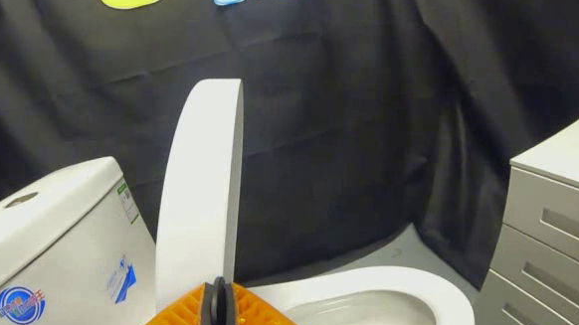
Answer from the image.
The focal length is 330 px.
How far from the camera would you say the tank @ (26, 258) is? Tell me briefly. I'd estimate 196 mm.
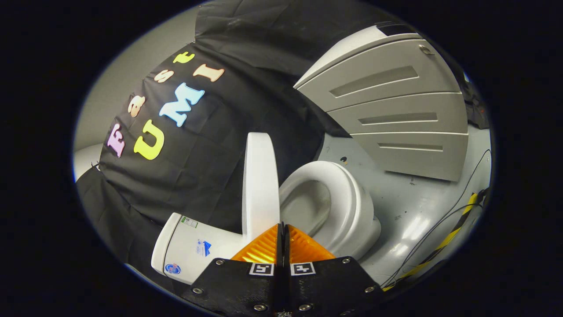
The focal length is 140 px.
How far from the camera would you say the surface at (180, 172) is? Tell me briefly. I'd estimate 861 mm.
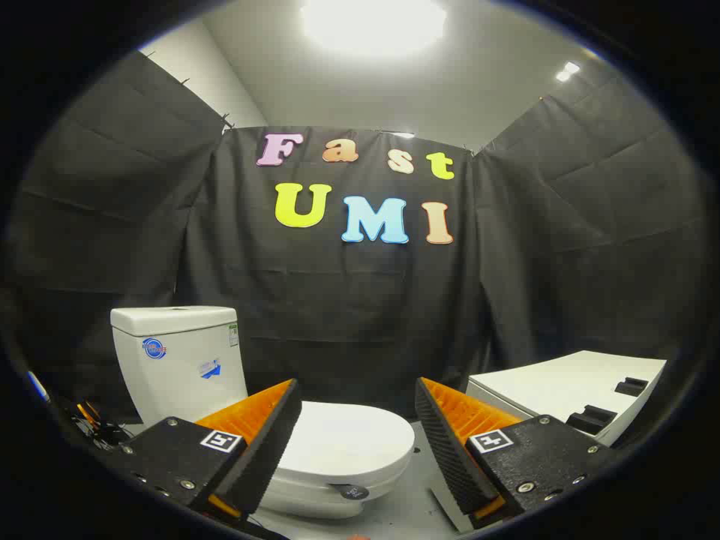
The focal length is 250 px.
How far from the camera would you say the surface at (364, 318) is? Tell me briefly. I'd estimate 1202 mm.
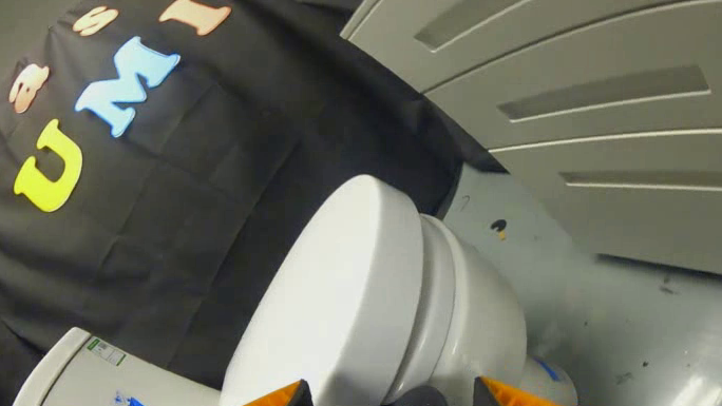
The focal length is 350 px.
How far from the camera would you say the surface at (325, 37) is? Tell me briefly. I'd estimate 1093 mm.
